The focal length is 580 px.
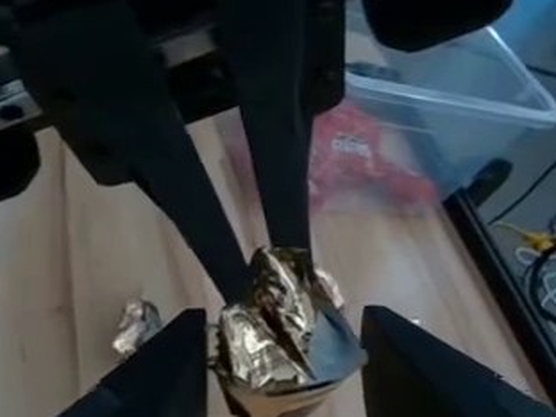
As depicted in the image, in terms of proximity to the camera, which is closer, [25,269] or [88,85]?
[88,85]

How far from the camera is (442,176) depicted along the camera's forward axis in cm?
54.6

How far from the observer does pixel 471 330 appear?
0.511 meters

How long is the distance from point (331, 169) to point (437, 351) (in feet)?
1.338

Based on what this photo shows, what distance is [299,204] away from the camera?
12.1 centimetres

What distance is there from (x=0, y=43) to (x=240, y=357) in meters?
0.455

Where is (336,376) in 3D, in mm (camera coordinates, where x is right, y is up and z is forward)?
(11, -33, 113)

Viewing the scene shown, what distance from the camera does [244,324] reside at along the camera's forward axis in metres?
0.110

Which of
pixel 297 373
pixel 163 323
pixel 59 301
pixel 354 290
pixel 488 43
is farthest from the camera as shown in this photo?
pixel 488 43

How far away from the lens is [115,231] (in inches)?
15.88

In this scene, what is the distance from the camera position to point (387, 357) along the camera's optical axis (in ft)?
0.295

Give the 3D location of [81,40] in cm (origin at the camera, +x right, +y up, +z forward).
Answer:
(-4.2, 3.6, 12.2)

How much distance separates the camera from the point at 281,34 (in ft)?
0.418

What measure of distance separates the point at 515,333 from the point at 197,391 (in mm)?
503

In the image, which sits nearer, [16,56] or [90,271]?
[16,56]

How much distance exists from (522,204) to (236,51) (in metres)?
2.678

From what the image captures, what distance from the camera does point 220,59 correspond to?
6.20 inches

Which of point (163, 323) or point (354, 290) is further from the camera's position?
point (354, 290)

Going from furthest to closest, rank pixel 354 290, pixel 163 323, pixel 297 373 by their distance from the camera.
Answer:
1. pixel 354 290
2. pixel 163 323
3. pixel 297 373

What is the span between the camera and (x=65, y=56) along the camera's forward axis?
4.80 inches

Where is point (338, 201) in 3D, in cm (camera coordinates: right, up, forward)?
(5.2, 0.6, 52.6)

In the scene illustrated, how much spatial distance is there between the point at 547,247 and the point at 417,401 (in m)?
2.485

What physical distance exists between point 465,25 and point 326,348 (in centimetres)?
11.5
